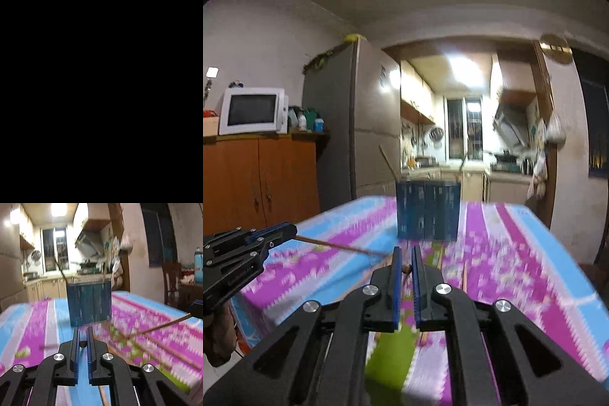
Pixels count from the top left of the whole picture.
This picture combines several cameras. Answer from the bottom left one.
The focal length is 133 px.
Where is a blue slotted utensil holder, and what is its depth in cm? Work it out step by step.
Pixel: (89, 304)
Endpoints: (68, 305), (111, 300)
Size in the image = sqrt((111 - 68)**2 + (305 - 300)**2) = 43 px
Real size ~ 13.8 cm
Distance = focal length * real size / size in the image = 133 * 13.8 / 43 = 42.7 cm
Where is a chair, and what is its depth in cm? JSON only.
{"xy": [172, 283], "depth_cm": 172.7}
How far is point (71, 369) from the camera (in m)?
0.071
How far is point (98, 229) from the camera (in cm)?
222.4
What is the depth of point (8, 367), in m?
0.221
